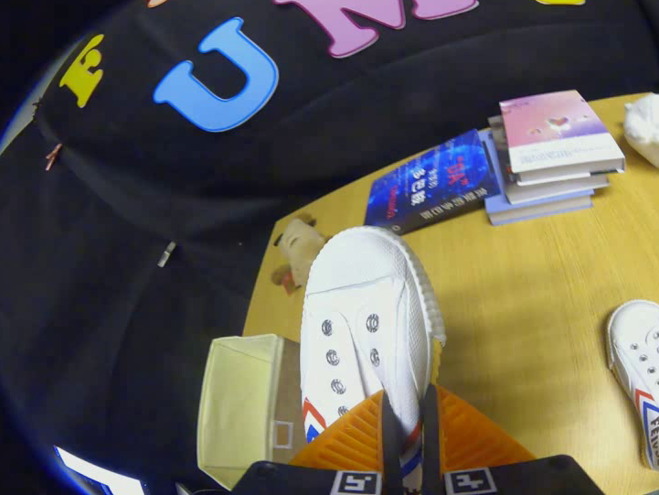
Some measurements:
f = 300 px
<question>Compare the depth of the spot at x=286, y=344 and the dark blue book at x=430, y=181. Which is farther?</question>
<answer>the dark blue book at x=430, y=181</answer>
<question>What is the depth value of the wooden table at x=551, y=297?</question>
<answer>28.6 cm</answer>
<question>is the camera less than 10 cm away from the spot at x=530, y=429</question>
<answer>no</answer>
